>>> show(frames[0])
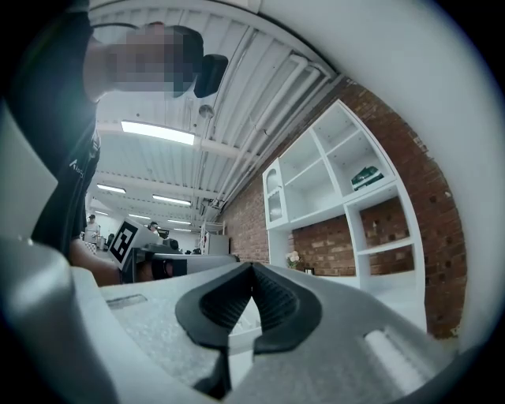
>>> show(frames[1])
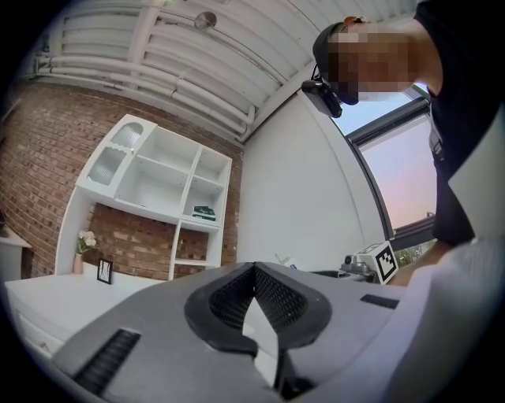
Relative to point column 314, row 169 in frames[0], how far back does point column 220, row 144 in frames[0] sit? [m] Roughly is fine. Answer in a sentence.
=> Subtracting the depth of point column 314, row 169 in frames[0] from that of point column 220, row 144 in frames[0] gives 1.2 m.
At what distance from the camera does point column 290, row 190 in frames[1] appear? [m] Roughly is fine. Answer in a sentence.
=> Looking through the camera, point column 290, row 190 in frames[1] is about 0.8 m away.
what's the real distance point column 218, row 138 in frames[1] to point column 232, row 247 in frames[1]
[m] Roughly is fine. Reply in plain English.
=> Straight-line distance, point column 218, row 138 in frames[1] to point column 232, row 247 in frames[1]: 1.4 m.
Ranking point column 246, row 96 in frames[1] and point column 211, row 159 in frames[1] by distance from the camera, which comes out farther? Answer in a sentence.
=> Of point column 246, row 96 in frames[1] and point column 211, row 159 in frames[1], the one with the larger depth is point column 246, row 96 in frames[1].
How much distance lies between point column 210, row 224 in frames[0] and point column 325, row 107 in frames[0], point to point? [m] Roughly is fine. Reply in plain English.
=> Straight-line distance, point column 210, row 224 in frames[0] to point column 325, row 107 in frames[0]: 3.9 m.
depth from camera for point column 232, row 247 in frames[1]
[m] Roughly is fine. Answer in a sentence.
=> In camera coordinates, point column 232, row 247 in frames[1] has a depth of 1.1 m.
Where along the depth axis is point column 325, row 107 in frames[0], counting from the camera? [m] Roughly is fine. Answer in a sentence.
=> The photo places point column 325, row 107 in frames[0] at a depth of 1.0 m.
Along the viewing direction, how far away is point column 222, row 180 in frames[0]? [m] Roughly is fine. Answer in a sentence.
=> Relative to the camera, point column 222, row 180 in frames[0] sits at a depth of 3.2 m.
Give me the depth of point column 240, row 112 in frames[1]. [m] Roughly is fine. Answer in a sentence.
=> From where the picture was taken, point column 240, row 112 in frames[1] is about 1.2 m away.
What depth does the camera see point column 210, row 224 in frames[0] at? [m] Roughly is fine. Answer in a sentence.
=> The depth of point column 210, row 224 in frames[0] is 3.6 m.
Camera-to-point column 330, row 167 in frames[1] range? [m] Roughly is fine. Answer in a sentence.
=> Seen from the camera, point column 330, row 167 in frames[1] lies at a depth of 0.6 m.
